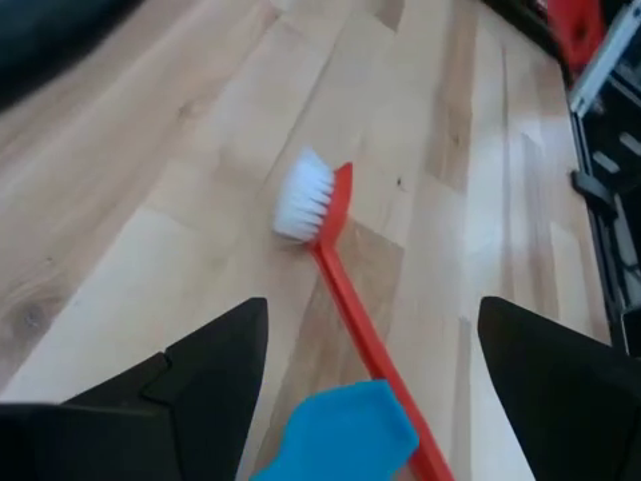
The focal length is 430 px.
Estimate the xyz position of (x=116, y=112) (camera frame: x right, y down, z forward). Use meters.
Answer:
(-0.097, -0.061, 0.210)

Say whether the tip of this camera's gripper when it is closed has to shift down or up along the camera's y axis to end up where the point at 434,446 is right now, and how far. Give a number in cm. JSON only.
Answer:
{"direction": "down", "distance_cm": 7.1}

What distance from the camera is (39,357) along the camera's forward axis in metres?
0.148

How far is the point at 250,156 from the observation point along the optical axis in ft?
0.770

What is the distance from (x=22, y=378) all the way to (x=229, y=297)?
0.077 m

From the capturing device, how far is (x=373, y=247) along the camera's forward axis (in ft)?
0.801

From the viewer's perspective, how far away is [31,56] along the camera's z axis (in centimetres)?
20.3

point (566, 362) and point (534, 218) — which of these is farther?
point (534, 218)

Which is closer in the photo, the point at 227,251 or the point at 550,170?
the point at 227,251

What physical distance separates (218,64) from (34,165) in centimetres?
12.1

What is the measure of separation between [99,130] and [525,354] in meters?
0.198

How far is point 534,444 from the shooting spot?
3.18 inches

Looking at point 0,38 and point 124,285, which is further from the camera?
point 0,38

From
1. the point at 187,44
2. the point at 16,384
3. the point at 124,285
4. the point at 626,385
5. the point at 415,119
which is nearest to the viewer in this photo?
the point at 626,385

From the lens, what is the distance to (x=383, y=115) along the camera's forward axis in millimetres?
312

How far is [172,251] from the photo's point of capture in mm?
189

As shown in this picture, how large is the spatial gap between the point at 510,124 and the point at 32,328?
0.401 m

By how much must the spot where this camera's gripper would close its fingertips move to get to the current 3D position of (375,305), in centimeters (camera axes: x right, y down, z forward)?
(1.5, 1.4, 11.6)

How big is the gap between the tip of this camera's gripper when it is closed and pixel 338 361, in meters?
0.097

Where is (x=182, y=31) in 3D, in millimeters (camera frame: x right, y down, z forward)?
(-81, -123, 258)

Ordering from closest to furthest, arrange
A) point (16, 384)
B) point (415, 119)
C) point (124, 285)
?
point (16, 384), point (124, 285), point (415, 119)

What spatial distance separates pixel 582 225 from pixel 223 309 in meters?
0.336

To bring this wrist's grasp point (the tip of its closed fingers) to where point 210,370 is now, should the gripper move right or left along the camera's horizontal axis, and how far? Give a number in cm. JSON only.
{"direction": "left", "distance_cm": 3.2}

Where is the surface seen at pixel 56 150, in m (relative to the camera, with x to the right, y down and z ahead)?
(-0.112, -0.038, 0.187)

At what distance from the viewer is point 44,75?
0.202m

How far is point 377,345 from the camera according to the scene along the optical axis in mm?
190
